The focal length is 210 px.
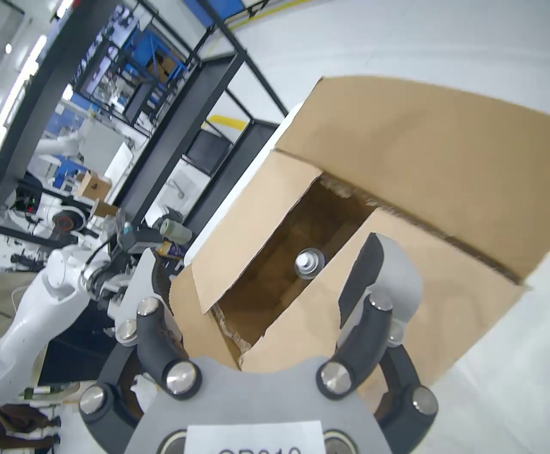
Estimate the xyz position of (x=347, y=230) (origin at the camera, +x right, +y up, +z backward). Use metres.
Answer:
(0.140, -0.011, -0.369)

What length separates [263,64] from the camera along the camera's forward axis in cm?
205.8

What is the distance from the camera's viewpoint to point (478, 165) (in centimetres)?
15.3

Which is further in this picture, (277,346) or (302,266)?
(302,266)

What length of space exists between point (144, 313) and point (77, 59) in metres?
0.795

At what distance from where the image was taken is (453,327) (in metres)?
0.133

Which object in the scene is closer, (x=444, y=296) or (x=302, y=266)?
(x=444, y=296)

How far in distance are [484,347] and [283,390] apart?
1.030 ft

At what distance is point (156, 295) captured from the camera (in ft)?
0.276

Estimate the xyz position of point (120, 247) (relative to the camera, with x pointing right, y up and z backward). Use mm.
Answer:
(-259, -40, -358)

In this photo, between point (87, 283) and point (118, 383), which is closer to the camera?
point (118, 383)

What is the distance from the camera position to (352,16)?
1529mm

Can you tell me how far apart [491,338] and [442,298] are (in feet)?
0.577

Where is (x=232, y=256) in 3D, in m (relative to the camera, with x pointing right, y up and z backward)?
(-0.048, -0.043, -0.275)

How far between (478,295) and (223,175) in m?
0.992

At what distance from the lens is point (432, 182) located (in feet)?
0.561

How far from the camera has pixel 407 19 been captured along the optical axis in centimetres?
120.9

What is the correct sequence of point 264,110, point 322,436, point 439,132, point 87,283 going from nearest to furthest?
point 322,436 < point 439,132 < point 87,283 < point 264,110

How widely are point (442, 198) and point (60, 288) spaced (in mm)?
594

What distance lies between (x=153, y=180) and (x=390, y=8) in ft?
6.611

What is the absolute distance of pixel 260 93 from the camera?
182.7cm

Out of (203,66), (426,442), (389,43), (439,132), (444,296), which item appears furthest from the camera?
(389,43)

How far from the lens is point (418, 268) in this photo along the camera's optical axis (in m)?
0.157
